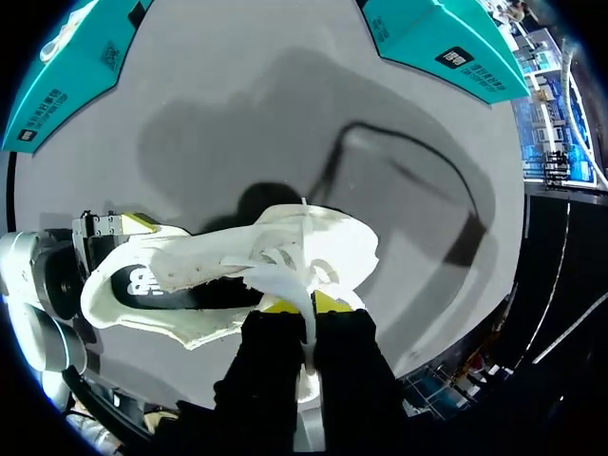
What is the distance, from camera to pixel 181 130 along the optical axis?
180 mm

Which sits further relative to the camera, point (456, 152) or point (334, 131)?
point (456, 152)

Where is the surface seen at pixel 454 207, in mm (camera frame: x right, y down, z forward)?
(249, -19, 276)

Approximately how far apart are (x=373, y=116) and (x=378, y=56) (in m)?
0.114

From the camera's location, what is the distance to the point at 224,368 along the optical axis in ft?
0.732

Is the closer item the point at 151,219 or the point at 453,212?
the point at 151,219

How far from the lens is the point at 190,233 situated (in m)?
0.197

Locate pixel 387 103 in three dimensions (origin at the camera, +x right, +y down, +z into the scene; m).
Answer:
(0.108, -0.158, 0.228)

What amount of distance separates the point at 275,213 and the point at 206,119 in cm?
13.4

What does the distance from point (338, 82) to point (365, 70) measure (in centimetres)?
5.1

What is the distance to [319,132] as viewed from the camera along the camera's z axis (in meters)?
0.215

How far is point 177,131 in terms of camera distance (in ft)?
0.587

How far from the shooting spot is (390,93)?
0.745 feet

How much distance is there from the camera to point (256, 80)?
0.626 ft

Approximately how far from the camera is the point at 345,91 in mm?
214

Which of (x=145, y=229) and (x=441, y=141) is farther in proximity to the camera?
(x=441, y=141)

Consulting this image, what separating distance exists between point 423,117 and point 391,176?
4.74 inches
